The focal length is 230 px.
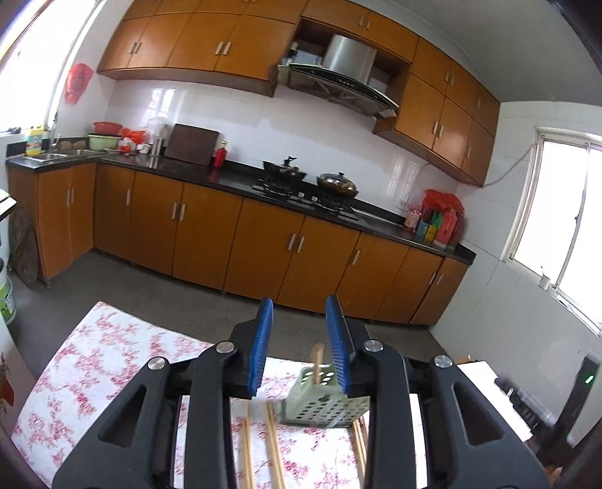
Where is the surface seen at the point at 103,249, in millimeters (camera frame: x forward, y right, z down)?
(1287, -1490, 34)

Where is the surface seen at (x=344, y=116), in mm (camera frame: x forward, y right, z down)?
(1678, 365, -1057)

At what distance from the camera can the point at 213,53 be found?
3.552 ft

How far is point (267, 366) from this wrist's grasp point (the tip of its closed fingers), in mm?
343

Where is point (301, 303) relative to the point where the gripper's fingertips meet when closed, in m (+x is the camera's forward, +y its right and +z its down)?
(1.465, 0.009, 0.379)

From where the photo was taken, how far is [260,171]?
69.01 inches

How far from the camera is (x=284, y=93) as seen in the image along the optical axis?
1.570 metres

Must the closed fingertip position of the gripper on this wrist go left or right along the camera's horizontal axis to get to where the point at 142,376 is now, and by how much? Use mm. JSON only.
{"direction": "left", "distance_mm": 57}

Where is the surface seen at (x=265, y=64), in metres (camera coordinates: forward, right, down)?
(1.159, -0.224, -1.165)

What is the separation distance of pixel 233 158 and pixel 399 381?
74.36 inches

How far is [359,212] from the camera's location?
1926mm

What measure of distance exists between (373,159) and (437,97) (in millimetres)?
802

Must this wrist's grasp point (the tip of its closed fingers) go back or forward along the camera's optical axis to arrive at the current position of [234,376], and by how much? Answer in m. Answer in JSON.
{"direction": "back", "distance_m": 0.061}

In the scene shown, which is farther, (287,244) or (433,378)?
(287,244)

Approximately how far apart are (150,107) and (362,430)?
93.80 inches

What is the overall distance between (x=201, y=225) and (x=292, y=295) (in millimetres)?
754

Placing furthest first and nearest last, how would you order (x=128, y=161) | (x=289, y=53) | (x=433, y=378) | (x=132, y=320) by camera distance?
1. (x=289, y=53)
2. (x=128, y=161)
3. (x=132, y=320)
4. (x=433, y=378)

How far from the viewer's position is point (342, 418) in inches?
11.71

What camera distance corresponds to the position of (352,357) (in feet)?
0.252

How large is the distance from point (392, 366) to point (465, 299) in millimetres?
2132

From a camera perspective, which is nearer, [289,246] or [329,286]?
[289,246]

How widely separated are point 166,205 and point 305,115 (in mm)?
1241

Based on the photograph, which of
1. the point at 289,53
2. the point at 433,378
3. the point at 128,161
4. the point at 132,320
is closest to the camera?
the point at 433,378

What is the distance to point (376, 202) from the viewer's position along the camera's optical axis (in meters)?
1.962

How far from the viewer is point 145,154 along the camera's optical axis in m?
1.482

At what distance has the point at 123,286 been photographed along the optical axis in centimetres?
118.2
